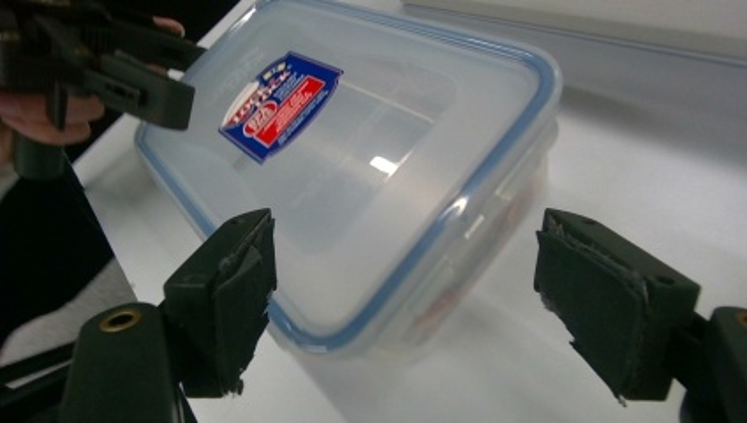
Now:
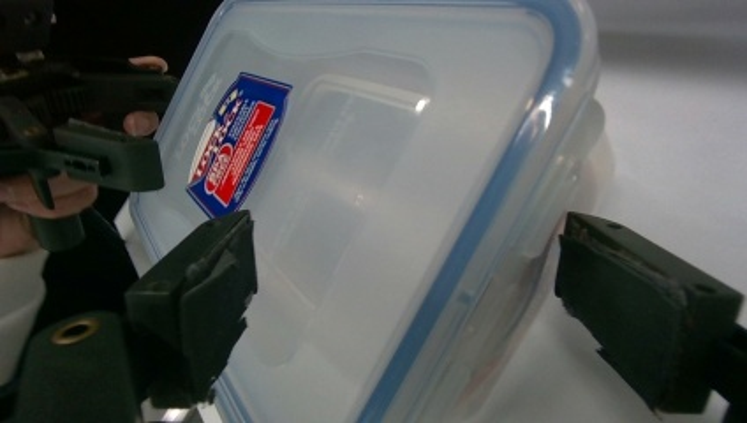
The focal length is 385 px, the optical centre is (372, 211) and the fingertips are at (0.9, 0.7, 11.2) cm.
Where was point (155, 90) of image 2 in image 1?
[174, 50]
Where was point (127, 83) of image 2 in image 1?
[151, 37]
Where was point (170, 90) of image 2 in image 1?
[192, 52]
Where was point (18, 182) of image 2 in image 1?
[28, 98]
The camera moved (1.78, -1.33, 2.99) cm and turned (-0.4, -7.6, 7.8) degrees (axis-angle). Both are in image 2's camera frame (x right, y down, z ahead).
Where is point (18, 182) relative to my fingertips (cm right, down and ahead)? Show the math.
In image 1: (28, 98)
Lens distortion: small
Without the rotation = (28, 98) rotated by (0.4, 7.6, -7.8) degrees = (99, 146)
Parallax in x = 99 − 18 = 81 px
Pixels from centre = 99 − 372 = -273 px
Depth = (focal length × move right − pixels from centre × move ahead) / parallax = (385 × 1.78 − (-273) × 2.99) / 81 = (685.3 − (-816.27)) / 81 = 1501.57 / 81 = 18.5 cm
Right of the camera ≈ -17.2 cm
Down from the camera ≈ -1.4 cm
Offset = (right, down, depth) − fingertips = (-17.2, -1.4, 18.5) − (0.9, 0.7, 11.2) = (-18.1, -2.1, 7.3) cm
Between the fingers? no
